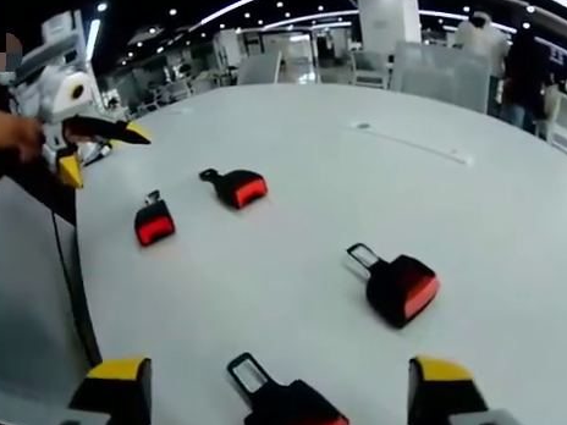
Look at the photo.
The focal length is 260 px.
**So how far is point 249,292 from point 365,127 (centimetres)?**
47.9cm.

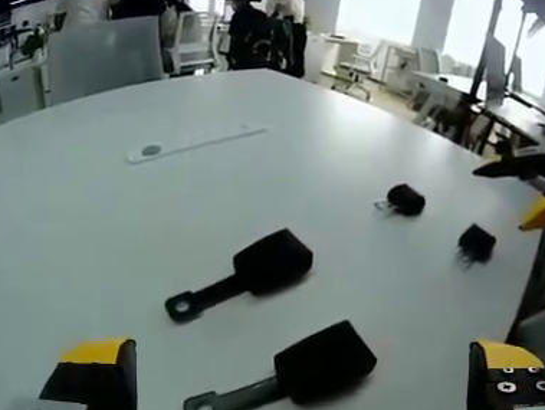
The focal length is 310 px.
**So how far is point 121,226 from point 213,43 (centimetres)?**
261.9cm.

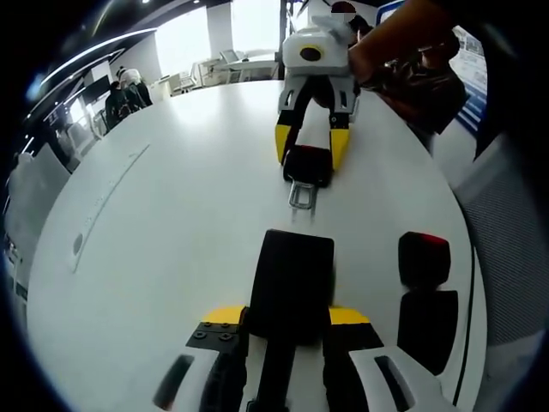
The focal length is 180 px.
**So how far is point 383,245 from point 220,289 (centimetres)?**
14.9cm.

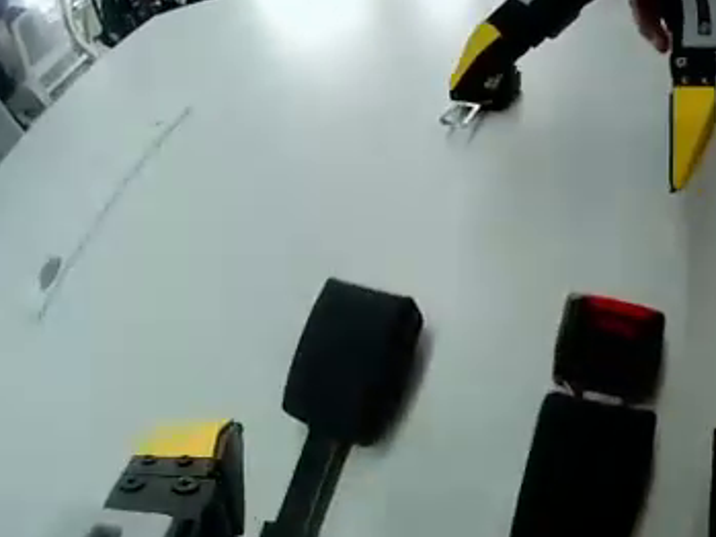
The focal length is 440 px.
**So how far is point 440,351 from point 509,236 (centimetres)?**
8.1cm.

